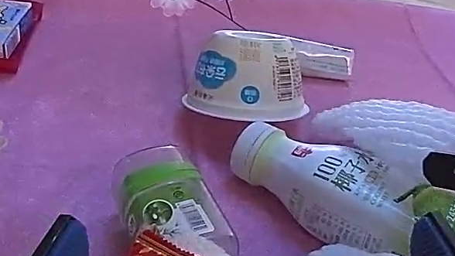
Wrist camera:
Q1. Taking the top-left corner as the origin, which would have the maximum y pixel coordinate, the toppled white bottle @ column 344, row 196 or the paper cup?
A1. the toppled white bottle

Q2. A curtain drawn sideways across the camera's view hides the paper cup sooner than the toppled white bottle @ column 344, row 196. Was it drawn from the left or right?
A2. left

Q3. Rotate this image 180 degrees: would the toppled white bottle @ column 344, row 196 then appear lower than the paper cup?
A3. no

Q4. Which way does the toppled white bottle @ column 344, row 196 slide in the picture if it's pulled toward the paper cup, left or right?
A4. left

